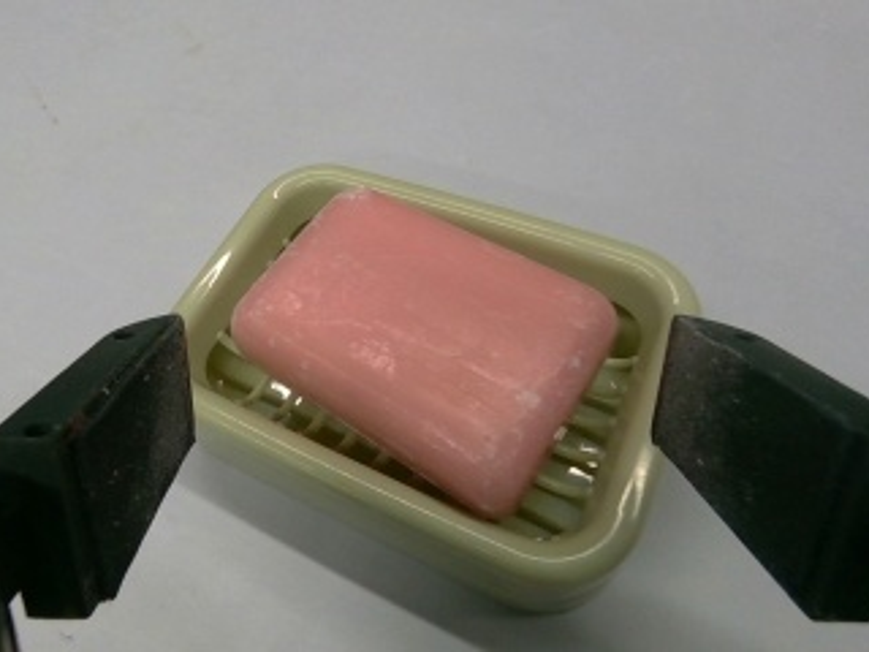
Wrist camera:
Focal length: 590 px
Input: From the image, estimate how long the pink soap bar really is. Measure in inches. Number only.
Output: 2.9
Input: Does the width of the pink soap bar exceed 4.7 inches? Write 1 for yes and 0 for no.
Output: 0
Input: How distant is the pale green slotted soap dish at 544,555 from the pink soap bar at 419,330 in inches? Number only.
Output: 2.0
